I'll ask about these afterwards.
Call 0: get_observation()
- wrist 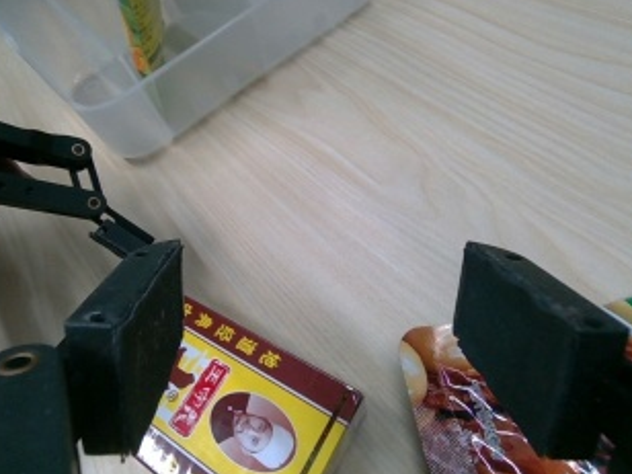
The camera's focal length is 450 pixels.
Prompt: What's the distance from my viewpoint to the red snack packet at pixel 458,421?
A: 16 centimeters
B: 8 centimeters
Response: A

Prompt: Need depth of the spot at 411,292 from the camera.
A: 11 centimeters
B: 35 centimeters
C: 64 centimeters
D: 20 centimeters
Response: D

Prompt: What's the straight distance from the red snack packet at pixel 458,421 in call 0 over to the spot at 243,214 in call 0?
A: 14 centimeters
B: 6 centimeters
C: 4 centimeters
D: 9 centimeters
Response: A

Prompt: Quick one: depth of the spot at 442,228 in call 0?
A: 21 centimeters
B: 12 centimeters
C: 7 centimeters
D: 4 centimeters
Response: A

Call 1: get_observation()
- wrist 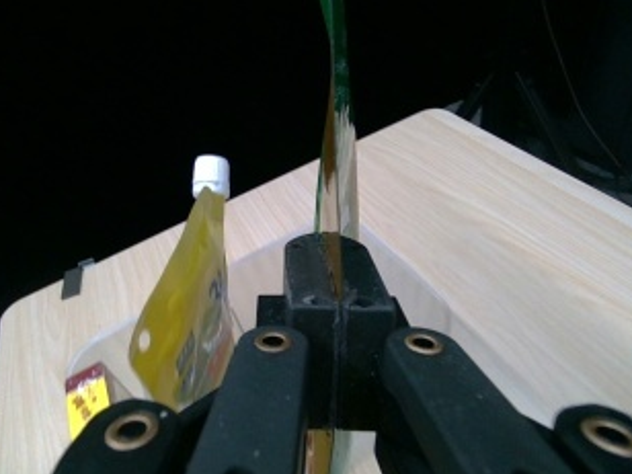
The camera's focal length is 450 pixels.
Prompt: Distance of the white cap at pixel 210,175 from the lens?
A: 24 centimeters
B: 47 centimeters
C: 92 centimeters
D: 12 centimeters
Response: A

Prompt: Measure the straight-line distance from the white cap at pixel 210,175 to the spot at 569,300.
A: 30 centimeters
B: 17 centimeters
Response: A

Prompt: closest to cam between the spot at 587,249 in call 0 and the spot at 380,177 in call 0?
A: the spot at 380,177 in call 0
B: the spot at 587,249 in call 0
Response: B

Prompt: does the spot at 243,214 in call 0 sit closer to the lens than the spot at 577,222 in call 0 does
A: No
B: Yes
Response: A

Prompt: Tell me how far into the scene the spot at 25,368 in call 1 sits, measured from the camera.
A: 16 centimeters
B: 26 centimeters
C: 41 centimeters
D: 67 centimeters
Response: C

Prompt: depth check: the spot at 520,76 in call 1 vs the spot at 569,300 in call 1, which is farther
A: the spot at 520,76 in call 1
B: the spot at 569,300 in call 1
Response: A

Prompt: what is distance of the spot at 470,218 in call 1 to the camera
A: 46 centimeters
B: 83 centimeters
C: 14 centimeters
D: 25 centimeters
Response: A

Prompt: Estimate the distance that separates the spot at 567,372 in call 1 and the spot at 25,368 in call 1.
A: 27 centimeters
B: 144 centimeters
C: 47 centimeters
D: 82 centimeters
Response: C

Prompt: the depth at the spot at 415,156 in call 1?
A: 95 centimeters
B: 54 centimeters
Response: B

